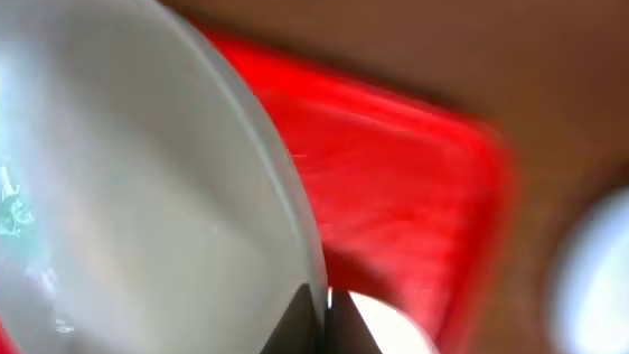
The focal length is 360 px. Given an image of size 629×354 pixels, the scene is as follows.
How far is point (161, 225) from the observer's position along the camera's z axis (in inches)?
5.12

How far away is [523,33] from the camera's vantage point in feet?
0.747

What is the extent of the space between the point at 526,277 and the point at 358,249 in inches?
5.43

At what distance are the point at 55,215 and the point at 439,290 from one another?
0.743 ft

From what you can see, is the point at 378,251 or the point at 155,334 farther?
the point at 378,251

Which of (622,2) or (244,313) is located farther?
(622,2)

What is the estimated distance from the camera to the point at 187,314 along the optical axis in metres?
0.134

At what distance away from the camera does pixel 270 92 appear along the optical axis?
201 millimetres

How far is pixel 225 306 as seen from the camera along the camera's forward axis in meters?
0.127

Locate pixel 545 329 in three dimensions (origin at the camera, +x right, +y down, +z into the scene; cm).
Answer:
(18.2, 12.0, 28.1)

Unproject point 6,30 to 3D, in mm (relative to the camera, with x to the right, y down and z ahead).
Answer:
(-108, -51, 127)

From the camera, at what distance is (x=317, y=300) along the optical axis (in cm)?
8.8

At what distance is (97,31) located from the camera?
11.7 cm

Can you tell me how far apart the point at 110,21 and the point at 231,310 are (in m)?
0.103

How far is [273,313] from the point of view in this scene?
0.119m

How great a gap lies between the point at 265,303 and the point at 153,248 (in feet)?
0.154

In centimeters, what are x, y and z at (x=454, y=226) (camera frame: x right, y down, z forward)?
(9.5, 3.4, 24.3)

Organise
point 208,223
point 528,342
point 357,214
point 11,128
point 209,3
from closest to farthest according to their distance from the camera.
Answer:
point 208,223 → point 11,128 → point 209,3 → point 357,214 → point 528,342

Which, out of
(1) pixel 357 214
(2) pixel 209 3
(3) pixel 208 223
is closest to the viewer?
(3) pixel 208 223

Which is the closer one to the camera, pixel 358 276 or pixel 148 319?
pixel 148 319

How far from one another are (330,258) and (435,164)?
0.090 m

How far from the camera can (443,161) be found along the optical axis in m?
0.232

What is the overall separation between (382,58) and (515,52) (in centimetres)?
9.2
